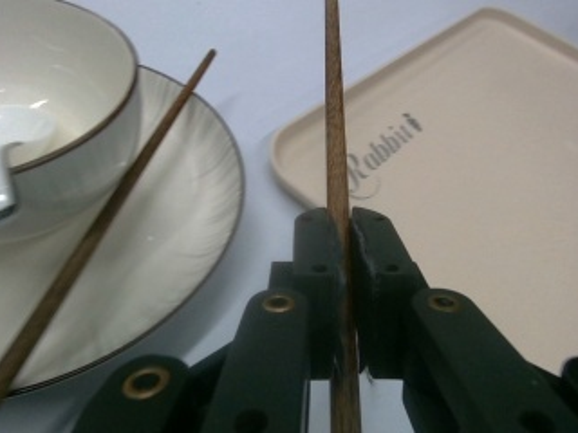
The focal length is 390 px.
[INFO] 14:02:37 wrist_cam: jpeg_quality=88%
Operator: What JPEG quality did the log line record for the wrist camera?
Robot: 88%
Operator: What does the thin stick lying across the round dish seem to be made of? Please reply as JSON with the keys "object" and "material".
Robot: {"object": "thin stick", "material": "wood"}
Operator: closest to cam between pixel [403, 219] and pixel [105, 42]?
Robot: pixel [105, 42]
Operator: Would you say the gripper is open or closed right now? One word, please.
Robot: Closed
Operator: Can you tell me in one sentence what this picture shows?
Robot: A dark robot gripper holds a thin wooden stick above a pale surface, with a similar stick resting on a white plate beside a bowl on the left and a beige tray with printed lettering on the right.
